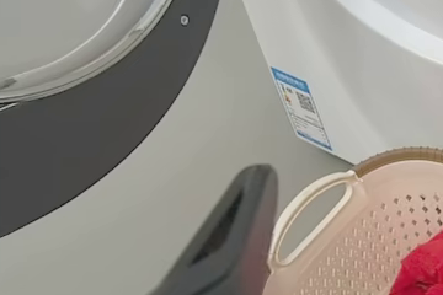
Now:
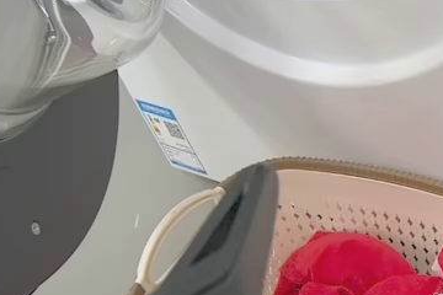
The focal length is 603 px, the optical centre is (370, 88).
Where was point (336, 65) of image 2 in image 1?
out of view
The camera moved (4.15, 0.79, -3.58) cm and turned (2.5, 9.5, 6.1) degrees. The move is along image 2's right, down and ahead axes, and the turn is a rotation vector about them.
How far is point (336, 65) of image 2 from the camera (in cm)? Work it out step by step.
Same point in image 1: out of view, so can't triangulate
Estimated depth ≈ 48.7 cm
